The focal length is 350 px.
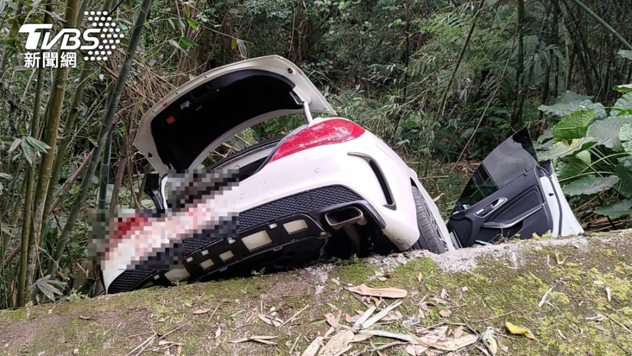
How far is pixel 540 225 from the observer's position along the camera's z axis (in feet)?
7.89

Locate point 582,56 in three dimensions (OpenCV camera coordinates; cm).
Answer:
(369, -168, 491)

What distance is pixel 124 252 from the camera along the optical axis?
1604 mm

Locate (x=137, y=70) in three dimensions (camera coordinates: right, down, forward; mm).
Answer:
(-1274, -762, 2523)

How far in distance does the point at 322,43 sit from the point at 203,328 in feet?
29.9

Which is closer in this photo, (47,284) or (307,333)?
(307,333)

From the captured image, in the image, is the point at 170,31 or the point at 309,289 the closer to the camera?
the point at 309,289

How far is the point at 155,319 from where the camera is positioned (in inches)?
56.8

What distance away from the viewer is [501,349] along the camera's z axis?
1.27 meters

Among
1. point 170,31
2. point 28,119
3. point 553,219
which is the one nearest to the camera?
point 28,119

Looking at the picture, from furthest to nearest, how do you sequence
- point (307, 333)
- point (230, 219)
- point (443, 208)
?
point (443, 208)
point (230, 219)
point (307, 333)

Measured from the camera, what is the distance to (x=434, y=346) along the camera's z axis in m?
1.28

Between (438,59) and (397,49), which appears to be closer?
(438,59)

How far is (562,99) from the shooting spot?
4035 millimetres

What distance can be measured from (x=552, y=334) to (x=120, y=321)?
1.69 meters

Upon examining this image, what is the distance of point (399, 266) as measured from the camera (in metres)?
1.70

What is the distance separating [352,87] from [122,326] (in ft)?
26.4

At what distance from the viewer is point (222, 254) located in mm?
1618

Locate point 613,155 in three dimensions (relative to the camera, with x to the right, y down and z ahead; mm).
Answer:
(2400, -183, 2859)

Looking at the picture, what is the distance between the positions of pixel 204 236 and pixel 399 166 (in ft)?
3.96

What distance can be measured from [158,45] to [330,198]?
6.51 feet

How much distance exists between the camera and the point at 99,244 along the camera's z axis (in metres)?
1.65

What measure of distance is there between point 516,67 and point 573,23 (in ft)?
2.55
